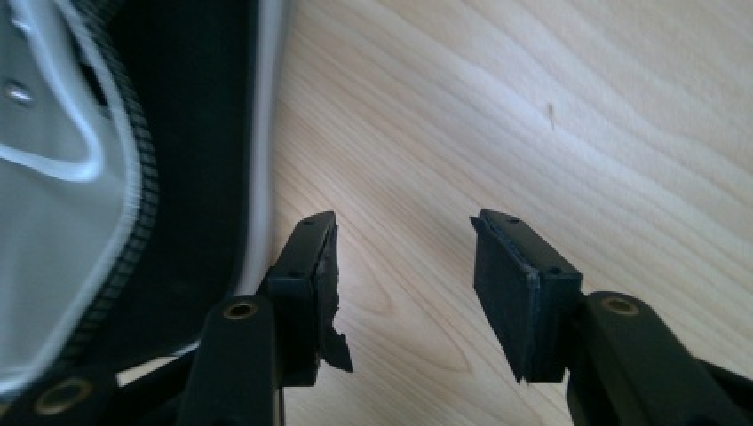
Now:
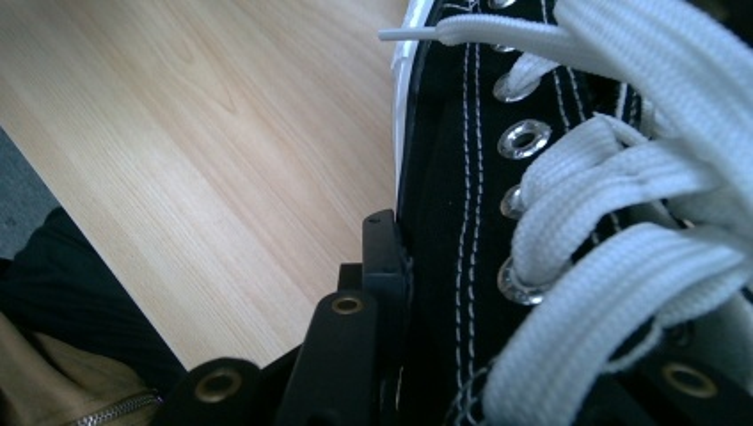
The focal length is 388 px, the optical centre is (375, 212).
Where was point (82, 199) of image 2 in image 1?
out of view
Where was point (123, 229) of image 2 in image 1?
out of view
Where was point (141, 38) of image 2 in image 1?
out of view
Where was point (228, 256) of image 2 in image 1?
out of view
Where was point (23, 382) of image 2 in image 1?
out of view
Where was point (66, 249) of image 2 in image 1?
out of view
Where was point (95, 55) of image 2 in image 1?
out of view
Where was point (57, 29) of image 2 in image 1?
out of view
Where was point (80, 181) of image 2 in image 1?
out of view
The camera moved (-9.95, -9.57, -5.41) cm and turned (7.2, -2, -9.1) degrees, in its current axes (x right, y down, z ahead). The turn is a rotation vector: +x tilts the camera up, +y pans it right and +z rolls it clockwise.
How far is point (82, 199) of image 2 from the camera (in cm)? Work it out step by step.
Match in image 1: out of view, so can't triangulate
Depth by eye ≈ 25.0 cm
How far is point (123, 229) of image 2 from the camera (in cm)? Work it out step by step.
Match in image 1: out of view, so can't triangulate
Depth by eye ≈ 24.5 cm
